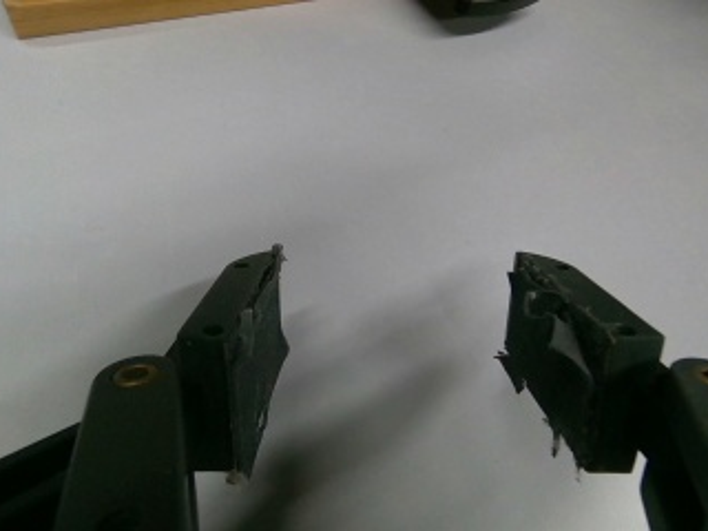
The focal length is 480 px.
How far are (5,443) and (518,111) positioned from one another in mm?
175

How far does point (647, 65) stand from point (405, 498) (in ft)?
0.681

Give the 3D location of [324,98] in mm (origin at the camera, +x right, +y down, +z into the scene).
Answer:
(-10, -53, 154)

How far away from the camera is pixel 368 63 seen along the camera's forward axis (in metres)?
0.166

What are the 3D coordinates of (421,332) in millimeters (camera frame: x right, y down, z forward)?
(17, 18, 125)

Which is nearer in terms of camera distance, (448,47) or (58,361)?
(58,361)

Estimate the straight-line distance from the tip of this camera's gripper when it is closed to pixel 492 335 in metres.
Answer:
0.033

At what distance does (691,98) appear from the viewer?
0.203 meters

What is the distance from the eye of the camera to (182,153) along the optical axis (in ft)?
0.433

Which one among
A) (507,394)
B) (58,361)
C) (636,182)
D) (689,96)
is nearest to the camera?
(58,361)

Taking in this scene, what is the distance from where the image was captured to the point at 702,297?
0.502ft

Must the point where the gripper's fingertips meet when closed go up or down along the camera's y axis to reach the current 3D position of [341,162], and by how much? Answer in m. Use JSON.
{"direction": "up", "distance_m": 0.038}

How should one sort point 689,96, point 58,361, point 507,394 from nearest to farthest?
point 58,361 < point 507,394 < point 689,96

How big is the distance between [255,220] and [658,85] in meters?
0.184

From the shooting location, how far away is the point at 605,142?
17.6 centimetres

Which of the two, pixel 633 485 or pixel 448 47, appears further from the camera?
pixel 448 47

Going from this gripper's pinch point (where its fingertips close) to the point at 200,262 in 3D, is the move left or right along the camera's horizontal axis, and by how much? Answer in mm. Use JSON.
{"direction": "left", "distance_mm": 48}

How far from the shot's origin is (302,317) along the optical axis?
0.119 meters

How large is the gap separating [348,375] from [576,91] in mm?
148

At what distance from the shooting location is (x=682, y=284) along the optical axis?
153 mm

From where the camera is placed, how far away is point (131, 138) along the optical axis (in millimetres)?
130

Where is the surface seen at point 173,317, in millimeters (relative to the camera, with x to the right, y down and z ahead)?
(-42, 12, 111)

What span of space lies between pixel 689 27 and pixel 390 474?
25.6cm

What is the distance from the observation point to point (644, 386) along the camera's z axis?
0.229 ft

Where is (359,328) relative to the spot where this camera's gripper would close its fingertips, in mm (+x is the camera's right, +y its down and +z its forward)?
(-9, 8, 8)

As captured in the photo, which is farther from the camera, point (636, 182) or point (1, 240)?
point (636, 182)
